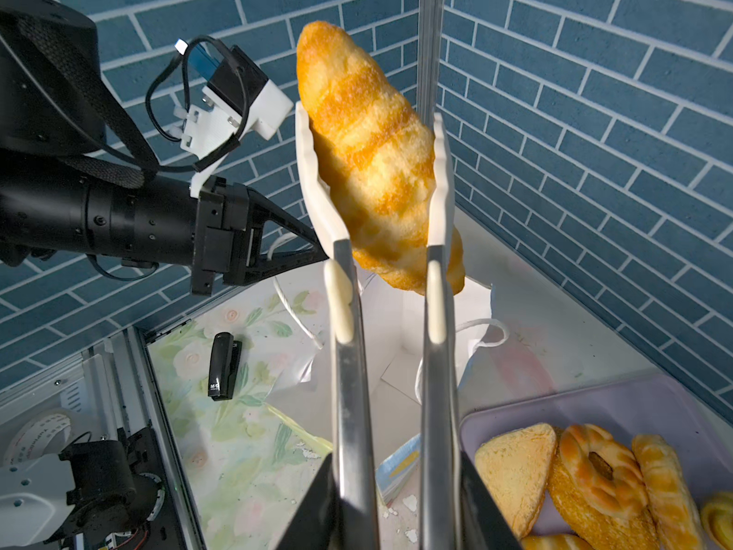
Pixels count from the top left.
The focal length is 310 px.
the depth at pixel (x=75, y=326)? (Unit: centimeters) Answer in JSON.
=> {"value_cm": 59.5}
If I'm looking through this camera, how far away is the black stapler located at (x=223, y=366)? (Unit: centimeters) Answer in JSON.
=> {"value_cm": 54.4}
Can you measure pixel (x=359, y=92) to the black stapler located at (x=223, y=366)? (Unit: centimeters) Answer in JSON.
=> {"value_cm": 51.7}
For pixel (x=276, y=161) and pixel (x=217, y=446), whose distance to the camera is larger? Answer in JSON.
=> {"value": "pixel (x=276, y=161)"}
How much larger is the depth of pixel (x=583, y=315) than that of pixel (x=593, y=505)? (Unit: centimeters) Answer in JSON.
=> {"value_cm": 21.7}
